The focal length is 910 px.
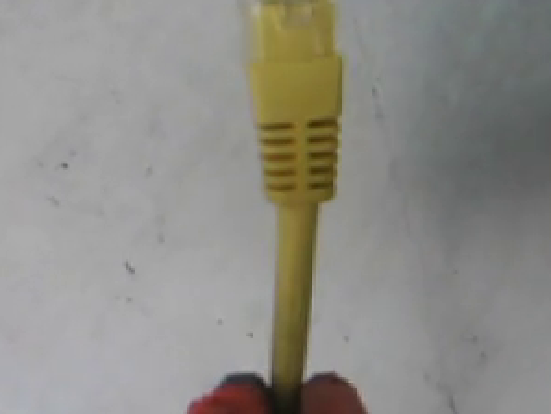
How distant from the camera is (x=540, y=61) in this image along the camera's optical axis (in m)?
0.17

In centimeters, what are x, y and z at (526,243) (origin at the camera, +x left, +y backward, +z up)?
(-4.7, -17.2, -0.7)

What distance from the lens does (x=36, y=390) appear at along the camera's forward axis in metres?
0.18

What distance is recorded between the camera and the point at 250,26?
0.345 ft

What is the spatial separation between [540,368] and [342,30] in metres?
0.07

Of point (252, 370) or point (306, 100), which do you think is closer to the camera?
point (306, 100)

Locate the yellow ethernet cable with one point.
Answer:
(296,278)

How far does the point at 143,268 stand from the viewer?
0.573ft

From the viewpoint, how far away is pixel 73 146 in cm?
17.4

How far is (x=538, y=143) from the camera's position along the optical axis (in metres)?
0.17

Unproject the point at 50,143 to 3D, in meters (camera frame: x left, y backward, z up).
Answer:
(0.043, -0.174, 0.012)

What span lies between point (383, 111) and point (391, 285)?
0.108 feet

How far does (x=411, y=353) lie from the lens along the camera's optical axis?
0.570 ft

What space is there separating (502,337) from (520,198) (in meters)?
0.03

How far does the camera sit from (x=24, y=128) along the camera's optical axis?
0.570ft

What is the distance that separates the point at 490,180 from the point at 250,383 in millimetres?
78

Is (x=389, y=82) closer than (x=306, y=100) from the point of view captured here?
No
